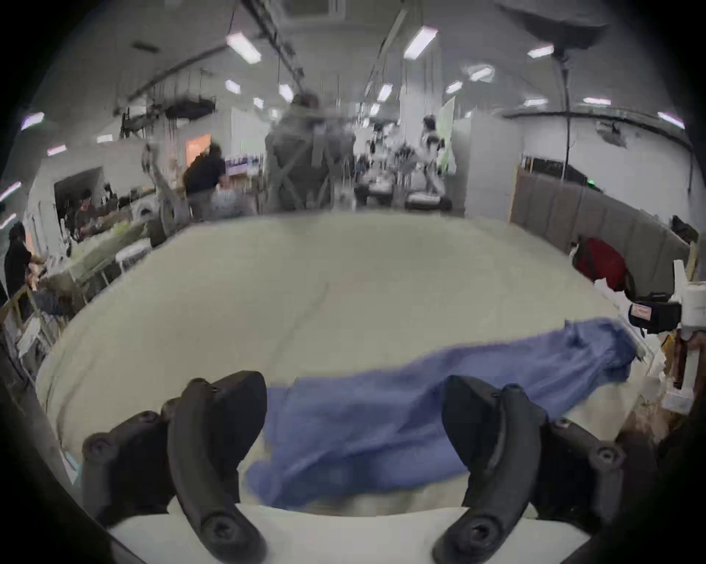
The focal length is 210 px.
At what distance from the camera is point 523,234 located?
2.829ft

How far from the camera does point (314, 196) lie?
118.3 cm

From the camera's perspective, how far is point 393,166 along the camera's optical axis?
3.410 m

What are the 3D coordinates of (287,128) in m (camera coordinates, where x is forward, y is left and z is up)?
(0.820, 0.325, 0.762)

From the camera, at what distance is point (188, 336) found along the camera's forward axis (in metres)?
0.284

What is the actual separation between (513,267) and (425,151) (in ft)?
8.828

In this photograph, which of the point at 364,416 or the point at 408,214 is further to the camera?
the point at 408,214

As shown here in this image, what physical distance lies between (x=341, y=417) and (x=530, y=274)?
648mm

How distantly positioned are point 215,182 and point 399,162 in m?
3.062

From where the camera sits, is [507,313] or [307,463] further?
[507,313]

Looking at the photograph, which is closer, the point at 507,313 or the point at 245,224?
the point at 507,313

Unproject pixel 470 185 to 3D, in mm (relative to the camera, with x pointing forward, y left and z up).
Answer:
(2650, -1783, 1480)

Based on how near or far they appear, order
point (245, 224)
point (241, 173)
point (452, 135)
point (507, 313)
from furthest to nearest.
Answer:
1. point (452, 135)
2. point (241, 173)
3. point (245, 224)
4. point (507, 313)

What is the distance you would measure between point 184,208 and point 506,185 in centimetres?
403.4

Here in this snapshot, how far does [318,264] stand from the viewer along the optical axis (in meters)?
0.516

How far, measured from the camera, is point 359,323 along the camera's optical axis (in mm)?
334

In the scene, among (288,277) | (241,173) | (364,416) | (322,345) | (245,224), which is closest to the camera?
(364,416)

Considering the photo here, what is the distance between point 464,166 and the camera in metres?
2.662

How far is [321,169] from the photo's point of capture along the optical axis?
108.6cm

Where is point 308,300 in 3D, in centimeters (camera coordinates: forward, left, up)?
(38.6, 8.4, -3.4)

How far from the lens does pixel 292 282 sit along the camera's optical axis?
0.440 metres

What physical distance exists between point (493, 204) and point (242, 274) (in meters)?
3.600
